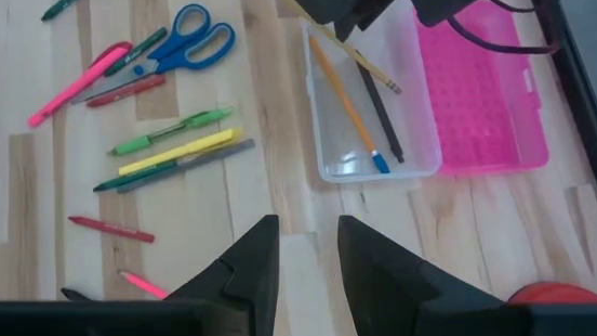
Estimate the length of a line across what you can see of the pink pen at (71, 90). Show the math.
Real size ≈ 13.4 cm
Opposite edges: (30, 126), (126, 45)
Apparent size = √((126 - 30)² + (126 - 45)²) = 126 px
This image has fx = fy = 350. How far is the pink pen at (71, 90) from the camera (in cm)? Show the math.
Distance = focal length · real size / apparent size = 350 · 13.4 / 126 = 37.2 cm
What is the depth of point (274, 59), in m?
0.420
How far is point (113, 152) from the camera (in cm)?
37.0
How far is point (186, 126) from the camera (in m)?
0.386
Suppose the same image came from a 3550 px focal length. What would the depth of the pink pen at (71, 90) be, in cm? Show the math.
Distance = focal length · real size / apparent size = 3550 · 13.4 / 126 = 377.5 cm
